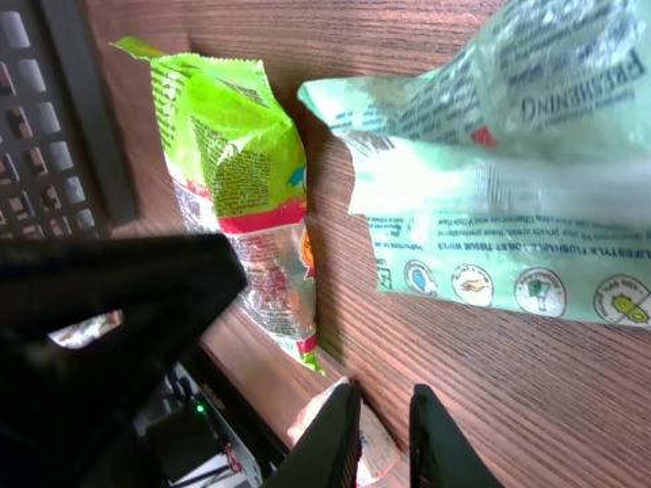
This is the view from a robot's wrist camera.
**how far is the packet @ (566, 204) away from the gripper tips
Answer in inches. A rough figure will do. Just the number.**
2

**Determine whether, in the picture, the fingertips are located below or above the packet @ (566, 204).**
below

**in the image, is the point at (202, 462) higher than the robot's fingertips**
no

